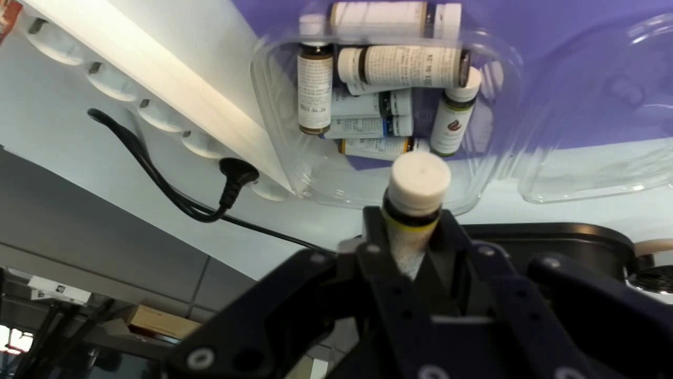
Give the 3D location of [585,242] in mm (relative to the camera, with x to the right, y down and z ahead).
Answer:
(270, 55, 422)

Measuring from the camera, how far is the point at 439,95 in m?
0.282

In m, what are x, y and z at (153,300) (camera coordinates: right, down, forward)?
(-0.592, 0.349, 1.235)

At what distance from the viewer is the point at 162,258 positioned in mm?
1293

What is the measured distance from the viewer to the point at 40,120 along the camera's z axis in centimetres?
44.9

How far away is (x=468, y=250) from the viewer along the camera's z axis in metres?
0.134

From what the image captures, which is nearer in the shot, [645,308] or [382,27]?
[645,308]

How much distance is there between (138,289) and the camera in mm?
1221

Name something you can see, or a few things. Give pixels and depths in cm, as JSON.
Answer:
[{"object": "bottle", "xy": [419, 185], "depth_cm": 13.7}, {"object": "black plug", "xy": [237, 171], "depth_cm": 36.6}]

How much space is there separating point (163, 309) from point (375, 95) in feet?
3.991

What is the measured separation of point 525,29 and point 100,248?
51.34 inches

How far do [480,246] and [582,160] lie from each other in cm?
26.1

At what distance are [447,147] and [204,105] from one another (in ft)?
0.680

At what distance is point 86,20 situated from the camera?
0.269 meters

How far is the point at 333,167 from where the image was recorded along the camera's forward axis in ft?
1.324

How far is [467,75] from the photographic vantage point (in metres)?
0.228

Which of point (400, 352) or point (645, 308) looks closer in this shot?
point (400, 352)

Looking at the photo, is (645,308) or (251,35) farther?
(251,35)
